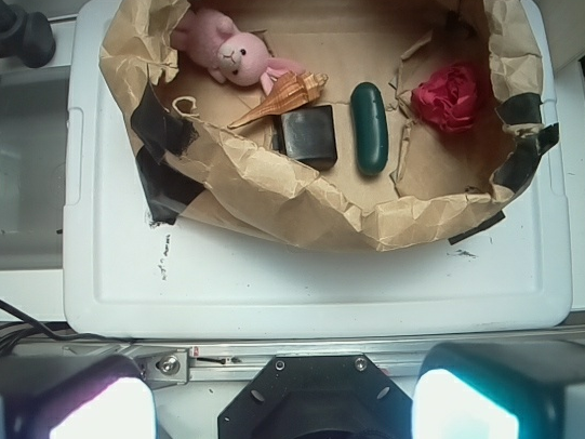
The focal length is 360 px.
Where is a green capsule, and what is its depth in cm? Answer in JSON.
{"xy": [371, 129], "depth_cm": 27.9}
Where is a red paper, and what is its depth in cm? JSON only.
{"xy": [449, 96], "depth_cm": 26.2}
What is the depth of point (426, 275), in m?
0.29
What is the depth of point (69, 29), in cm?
30.8
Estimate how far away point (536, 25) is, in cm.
29.9
